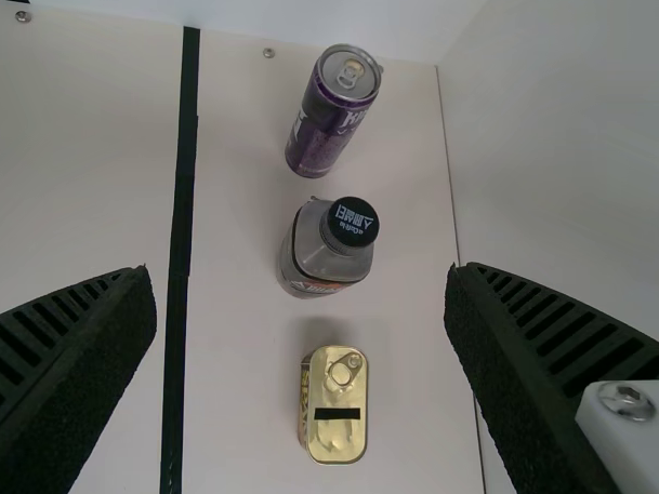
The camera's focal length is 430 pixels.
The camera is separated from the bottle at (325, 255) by 32cm.
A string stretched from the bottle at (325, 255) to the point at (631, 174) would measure 23cm.
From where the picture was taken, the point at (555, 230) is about 37cm away.
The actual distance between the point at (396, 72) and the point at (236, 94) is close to 21cm.
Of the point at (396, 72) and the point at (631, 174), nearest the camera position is the point at (631, 174).
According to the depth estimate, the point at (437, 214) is 51cm from the camera.
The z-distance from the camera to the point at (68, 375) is 7cm.
